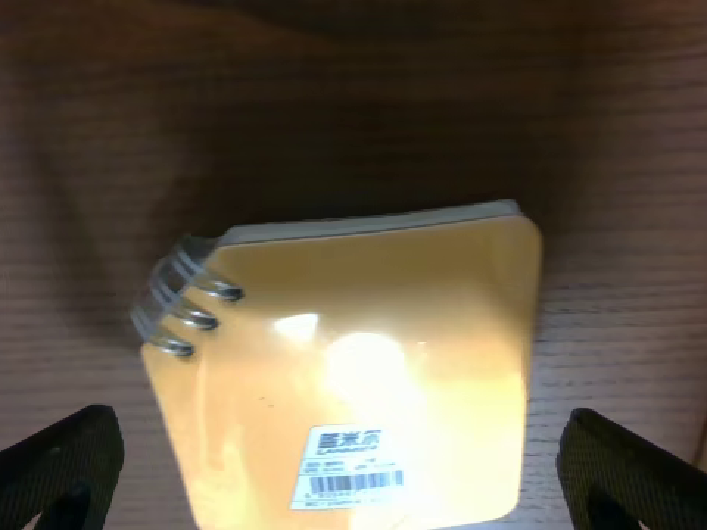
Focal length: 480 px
**Question:** Is the separation between the spot at <24, 271> and the camera under 5 centimetres?
**Answer:** No

**Question:** Range to the spot at <371, 87>? Roughly is fine. Tell me briefly.
**Answer:** The depth is 9 centimetres.

**Question:** How far off is the spot at <473, 271> from whoever took this picture? Roughly is fine. Tell me briefly.
**Answer:** Somewhere near 9 centimetres.

**Question:** Estimate the camera's range to the spot at <298, 174>. Roughly is fine. Tell me briefly.
**Answer:** Depth: 10 centimetres.

**Question:** What depth would a depth sensor at the camera report for the spot at <539, 124>? Roughly is fine. Tell me briefly.
**Answer:** Approximately 10 centimetres.

**Question:** how far away is the spot at <298, 174> from the spot at <473, 271>
Roughly is fine. Tell me briefly.
**Answer:** Somewhere around 4 centimetres.

